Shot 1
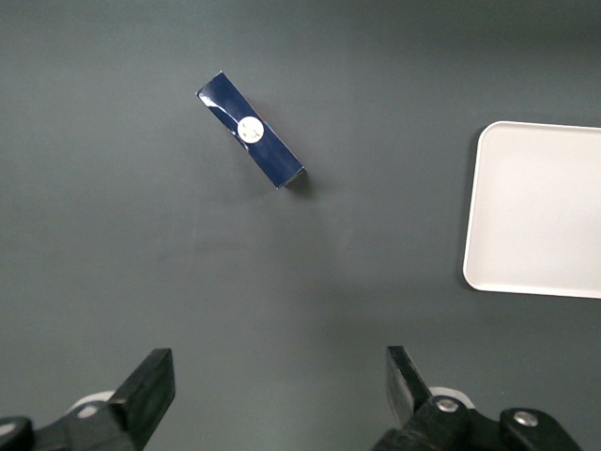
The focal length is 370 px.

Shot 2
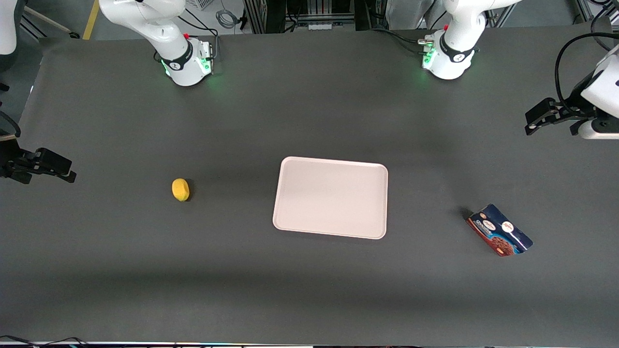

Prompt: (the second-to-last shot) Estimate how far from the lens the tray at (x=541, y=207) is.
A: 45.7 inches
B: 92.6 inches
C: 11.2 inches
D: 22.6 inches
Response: D: 22.6 inches

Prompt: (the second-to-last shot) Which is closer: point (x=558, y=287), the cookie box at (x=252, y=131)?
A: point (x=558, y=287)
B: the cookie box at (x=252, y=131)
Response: B: the cookie box at (x=252, y=131)

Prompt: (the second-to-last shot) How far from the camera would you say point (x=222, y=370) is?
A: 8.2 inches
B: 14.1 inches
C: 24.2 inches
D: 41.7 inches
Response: C: 24.2 inches

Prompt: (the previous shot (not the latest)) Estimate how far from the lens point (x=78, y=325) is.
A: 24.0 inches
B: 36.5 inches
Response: A: 24.0 inches

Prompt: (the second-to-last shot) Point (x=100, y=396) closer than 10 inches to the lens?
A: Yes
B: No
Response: B: No

